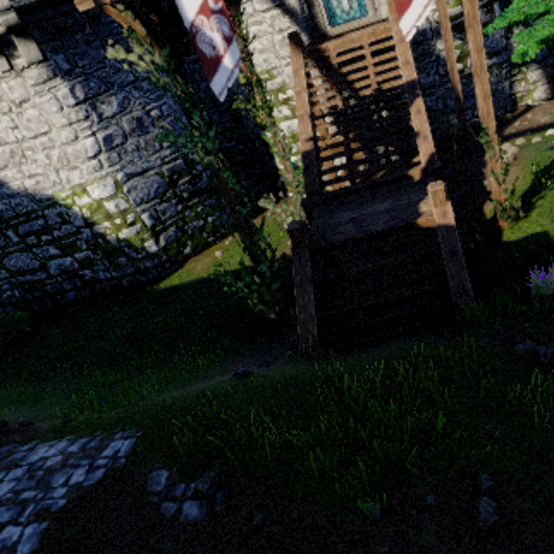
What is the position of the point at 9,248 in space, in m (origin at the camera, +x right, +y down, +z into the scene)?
(-9.00, -0.72, 21.38)

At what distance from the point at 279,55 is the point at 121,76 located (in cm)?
532

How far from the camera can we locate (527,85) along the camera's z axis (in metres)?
21.4

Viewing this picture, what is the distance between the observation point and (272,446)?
6.81 meters

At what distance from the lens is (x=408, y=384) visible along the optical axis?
7.69 meters

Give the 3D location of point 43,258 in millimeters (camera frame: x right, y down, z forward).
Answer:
(-7911, -386, 21364)

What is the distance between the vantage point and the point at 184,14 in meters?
11.0

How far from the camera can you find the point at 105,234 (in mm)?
20514

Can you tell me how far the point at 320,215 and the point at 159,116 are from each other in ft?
29.5

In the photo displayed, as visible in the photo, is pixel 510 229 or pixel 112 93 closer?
pixel 510 229

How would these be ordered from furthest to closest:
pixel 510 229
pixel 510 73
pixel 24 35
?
pixel 510 73, pixel 24 35, pixel 510 229

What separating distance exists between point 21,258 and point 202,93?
9.05 meters

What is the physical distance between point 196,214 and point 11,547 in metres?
15.8

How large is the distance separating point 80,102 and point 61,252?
17.1 feet

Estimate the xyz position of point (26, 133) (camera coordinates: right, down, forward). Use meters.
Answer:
(-7.36, -4.14, 19.24)

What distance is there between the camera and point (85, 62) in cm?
1872

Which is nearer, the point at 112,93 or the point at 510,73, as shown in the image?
the point at 112,93

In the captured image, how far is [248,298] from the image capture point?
13.8 m

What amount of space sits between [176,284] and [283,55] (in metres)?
8.80

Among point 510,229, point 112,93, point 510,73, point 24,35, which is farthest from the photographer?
point 510,73

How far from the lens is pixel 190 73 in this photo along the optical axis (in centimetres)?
2309

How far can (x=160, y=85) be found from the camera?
1199 centimetres
